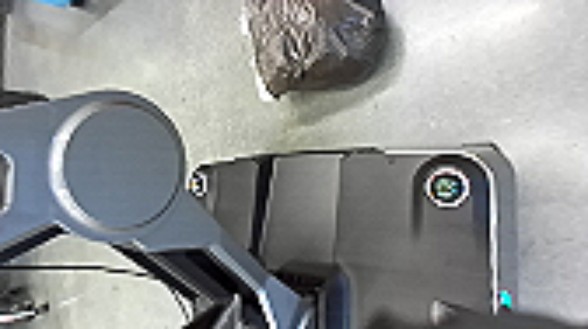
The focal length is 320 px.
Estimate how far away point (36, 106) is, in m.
0.238
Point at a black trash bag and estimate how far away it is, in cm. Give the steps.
Pixel: (320, 36)
Edges: (257, 49), (379, 49)
Size in the image = 379 - 257 = 122 px
Actual size ≈ 28.2 cm
Distance = focal length × actual size / size in the image = 320 × 28.2 / 122 = 74.0 cm
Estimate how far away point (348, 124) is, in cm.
82.4
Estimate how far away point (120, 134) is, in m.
0.266
